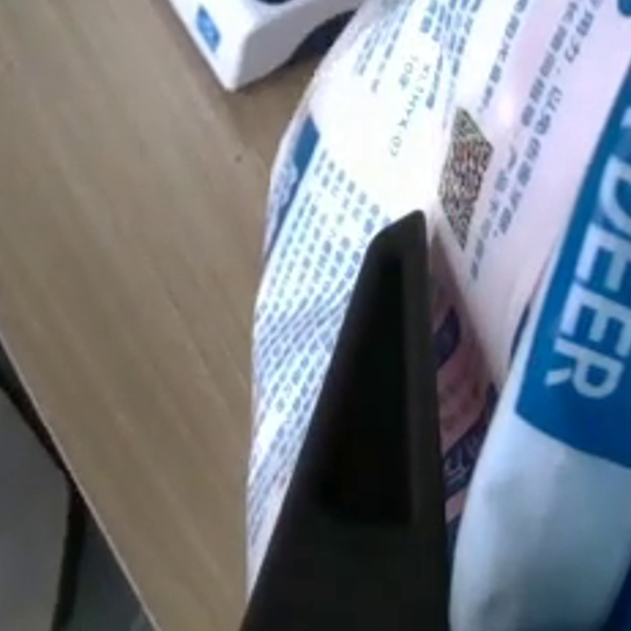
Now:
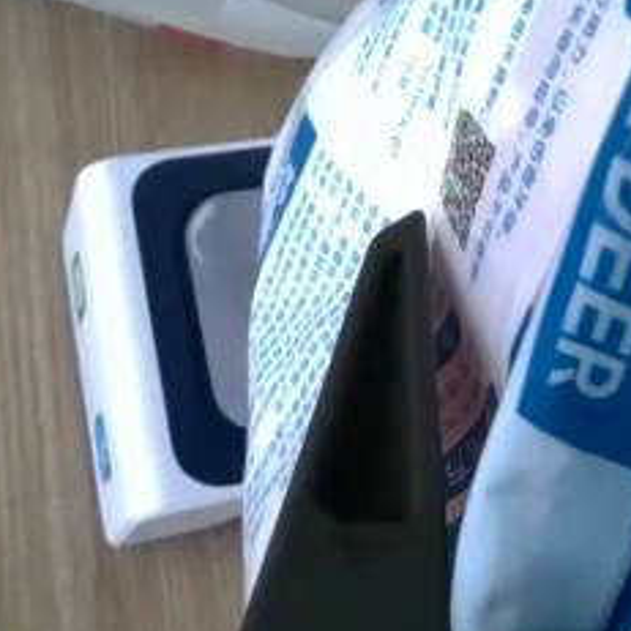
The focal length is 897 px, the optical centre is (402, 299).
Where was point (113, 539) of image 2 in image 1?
[233, 78]
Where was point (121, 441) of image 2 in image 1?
out of view
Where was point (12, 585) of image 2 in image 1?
[187, 124]
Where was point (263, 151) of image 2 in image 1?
out of view
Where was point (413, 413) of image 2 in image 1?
on the gripper
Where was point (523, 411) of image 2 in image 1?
on the gripper
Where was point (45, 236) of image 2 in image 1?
out of view
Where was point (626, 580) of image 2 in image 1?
on the gripper
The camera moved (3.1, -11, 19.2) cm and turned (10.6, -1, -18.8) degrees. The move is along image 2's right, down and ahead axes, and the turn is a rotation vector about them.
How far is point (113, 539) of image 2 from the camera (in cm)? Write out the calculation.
Match in image 1: (233, 78)
Lens distortion: small
Corrected for the turn = (233, 78) rotated by (-10.6, 1, 18.8) degrees = (305, 207)
Disparity in y = 207 - 539 = -332 px
Pixels from centre = 207 - 299 = -92 px
Depth = (focal length * move down - pixels from centre * move ahead) / disparity = (897 * (-11) - (-92) * 19.2) / (-332) = (-9867 - (-1766.4)) / (-332) = -8100.6 / (-332) = 24.4 cm
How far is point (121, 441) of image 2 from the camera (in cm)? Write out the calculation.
Match in image 1: out of view, so can't triangulate
Depth ~ 21.9 cm
